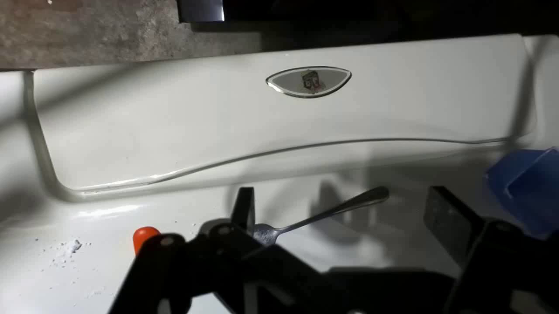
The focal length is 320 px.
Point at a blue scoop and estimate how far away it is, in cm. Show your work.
Location: (525, 188)
Endpoints: (522, 149), (522, 223)
Size in the image = 223 - 149 = 74 px
Real size: about 8.1 cm
Distance from the camera = focal length * real size / size in the image = 320 * 8.1 / 74 = 35.0 cm
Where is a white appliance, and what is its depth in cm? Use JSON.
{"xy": [183, 201], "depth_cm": 31.3}
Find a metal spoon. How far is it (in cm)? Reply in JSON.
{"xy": [324, 215], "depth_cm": 33.7}
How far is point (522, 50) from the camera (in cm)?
36.9
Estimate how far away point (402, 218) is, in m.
0.353
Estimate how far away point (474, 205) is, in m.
0.362
